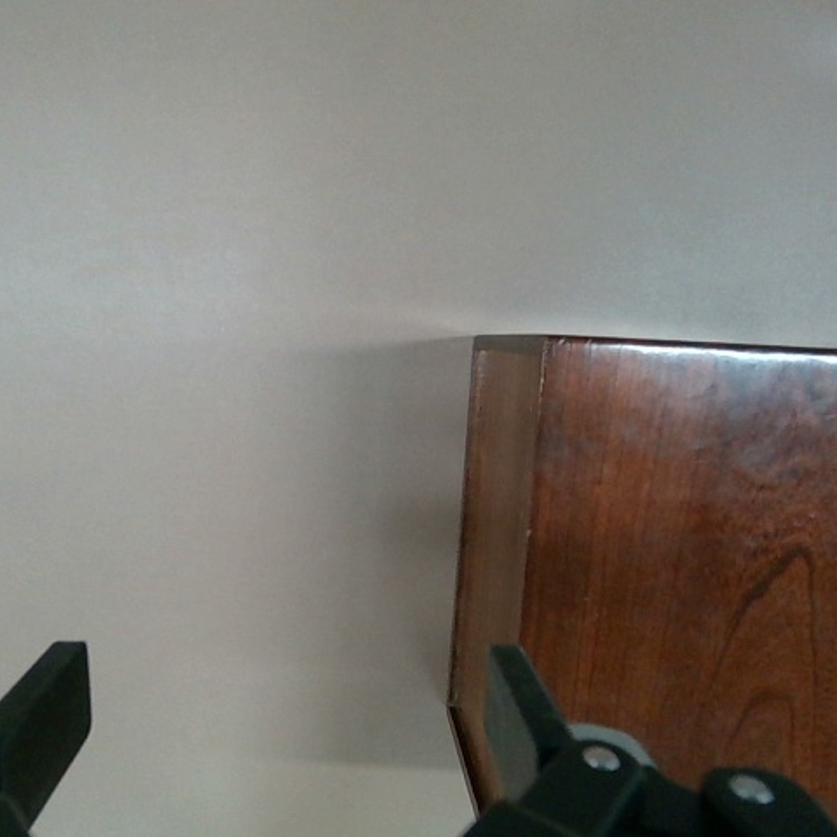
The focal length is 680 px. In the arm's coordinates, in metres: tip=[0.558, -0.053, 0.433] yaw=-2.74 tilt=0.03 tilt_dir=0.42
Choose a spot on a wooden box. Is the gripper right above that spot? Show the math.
Wooden box: at (670, 536)
Spot straight below the gripper: (332, 452)
Error right in the image ≈ 0.199 m
Error up in the image ≈ -0.025 m
Image right, in the arm's axes = (cos(yaw), sin(yaw)) = (cos(-2.74), sin(-2.74)) = (-0.920, -0.391)
Image up, in the arm's axes = (-sin(yaw), cos(yaw)) = (0.391, -0.920)
Move = error right · image right + error up · image up = 0.199 · (-0.920, -0.391) + (-0.025) · (0.391, -0.920) = (-0.193, -0.055) m
Goal = tip + move = (0.558, -0.053) + (-0.193, -0.055) = (0.365, -0.108) m
Length of the move = √((-0.193)² + (-0.055)²) = 0.201 m
Lined up (within 0.02 m)? 0.201 ≥ 0.02, so no
